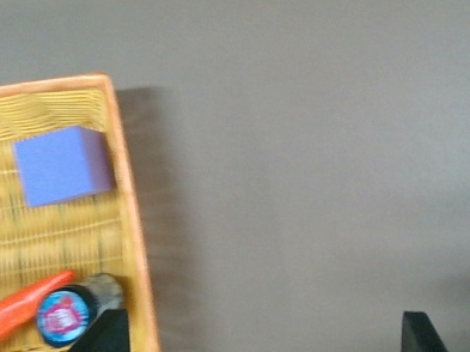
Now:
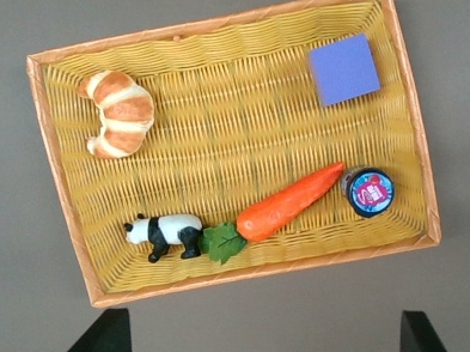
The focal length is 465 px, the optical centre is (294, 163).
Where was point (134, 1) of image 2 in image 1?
out of view
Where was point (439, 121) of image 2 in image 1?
[198, 225]
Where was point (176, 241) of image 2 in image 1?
out of view
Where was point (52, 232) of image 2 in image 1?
out of view
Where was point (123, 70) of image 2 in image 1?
out of view
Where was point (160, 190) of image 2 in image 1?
out of view
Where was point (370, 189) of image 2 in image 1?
[60, 313]
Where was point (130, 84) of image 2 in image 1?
out of view
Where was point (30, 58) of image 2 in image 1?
out of view
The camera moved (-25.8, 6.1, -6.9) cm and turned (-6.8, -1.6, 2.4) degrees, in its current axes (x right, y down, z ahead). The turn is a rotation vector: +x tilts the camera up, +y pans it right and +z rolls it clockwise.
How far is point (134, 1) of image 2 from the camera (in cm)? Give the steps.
Match in image 1: out of view, so can't triangulate
Depth by eye ≈ 54.3 cm
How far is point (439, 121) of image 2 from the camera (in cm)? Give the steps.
Match in image 1: (198, 225)
Lens distortion: small
Without the rotation = (198, 225) rotated by (6.8, 1.6, -2.4) degrees = (214, 173)
Disparity in x = 214 − 439 = -225 px
Pixels from centre = 214 − 294 = -80 px
Depth = (focal length × move right − pixels from centre × move ahead) / disparity = (465 × (-25.8) − (-80) × (-6.9)) / (-225) = (-11997 − 552) / (-225) = -12549 / (-225) = 55.8 cm
